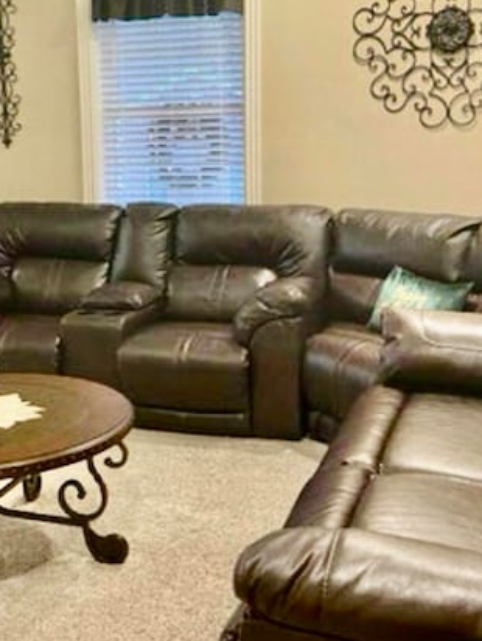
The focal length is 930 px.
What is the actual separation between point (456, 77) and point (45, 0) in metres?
2.32

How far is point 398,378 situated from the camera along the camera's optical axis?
11.3 ft

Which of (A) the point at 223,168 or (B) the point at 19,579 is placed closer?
(B) the point at 19,579

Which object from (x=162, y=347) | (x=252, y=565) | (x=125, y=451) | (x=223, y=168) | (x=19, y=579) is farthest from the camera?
(x=223, y=168)

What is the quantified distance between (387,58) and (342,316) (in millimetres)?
1327

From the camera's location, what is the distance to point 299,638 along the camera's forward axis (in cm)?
168

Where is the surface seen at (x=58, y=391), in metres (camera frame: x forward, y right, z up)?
(3.35, -0.67, -0.26)

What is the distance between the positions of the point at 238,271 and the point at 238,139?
31.7 inches

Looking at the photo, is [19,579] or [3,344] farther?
[3,344]

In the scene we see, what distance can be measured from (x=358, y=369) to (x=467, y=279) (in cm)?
71

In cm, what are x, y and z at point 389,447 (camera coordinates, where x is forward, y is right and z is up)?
(290, 45, -38)

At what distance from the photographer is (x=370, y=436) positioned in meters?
2.99

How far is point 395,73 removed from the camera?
15.6 feet

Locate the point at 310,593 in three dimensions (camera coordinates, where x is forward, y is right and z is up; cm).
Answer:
(166, 12, -47)

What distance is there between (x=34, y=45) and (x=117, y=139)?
2.40ft

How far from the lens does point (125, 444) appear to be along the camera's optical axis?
13.5 feet

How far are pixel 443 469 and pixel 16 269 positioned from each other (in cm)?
307

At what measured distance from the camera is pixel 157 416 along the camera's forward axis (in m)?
4.37

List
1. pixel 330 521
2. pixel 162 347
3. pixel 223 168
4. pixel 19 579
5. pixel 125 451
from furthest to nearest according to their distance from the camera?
pixel 223 168 > pixel 162 347 > pixel 125 451 > pixel 19 579 > pixel 330 521

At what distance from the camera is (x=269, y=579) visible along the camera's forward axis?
167cm

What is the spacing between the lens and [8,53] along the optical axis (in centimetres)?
529

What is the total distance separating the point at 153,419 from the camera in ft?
14.4

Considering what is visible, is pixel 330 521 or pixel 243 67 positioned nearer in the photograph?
pixel 330 521
